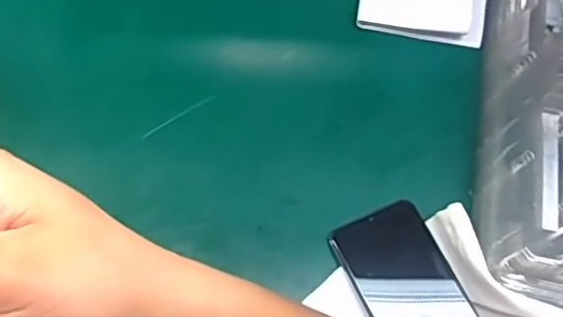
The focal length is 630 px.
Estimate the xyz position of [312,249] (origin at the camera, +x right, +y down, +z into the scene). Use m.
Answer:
(0.024, 0.070, 0.486)

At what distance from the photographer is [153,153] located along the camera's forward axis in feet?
1.66

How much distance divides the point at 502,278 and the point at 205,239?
0.21 m

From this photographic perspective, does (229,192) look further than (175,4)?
No

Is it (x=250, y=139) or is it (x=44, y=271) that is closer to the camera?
(x=44, y=271)

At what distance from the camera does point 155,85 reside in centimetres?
53.2

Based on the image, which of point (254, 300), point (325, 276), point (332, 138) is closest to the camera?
point (254, 300)

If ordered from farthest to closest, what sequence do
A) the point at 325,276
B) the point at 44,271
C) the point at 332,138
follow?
the point at 332,138, the point at 325,276, the point at 44,271

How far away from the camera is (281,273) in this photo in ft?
1.57

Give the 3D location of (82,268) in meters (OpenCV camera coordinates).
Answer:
(-0.072, 0.040, 0.224)

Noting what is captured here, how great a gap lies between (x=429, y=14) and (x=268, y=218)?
0.23 metres

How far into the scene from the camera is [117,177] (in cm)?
49.6

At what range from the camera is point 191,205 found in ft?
1.61

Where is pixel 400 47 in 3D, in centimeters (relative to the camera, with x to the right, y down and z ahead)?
(10.1, -9.4, 55.2)

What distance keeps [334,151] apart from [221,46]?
13.6 cm

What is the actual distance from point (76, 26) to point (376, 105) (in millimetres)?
271

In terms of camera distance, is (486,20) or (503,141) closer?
(503,141)

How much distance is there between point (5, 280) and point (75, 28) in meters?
0.39

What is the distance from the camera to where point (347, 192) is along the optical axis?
512mm

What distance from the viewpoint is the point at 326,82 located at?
1.780 feet

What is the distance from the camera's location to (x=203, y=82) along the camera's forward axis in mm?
536

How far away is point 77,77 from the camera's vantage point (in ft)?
1.75

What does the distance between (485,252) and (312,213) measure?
130 mm
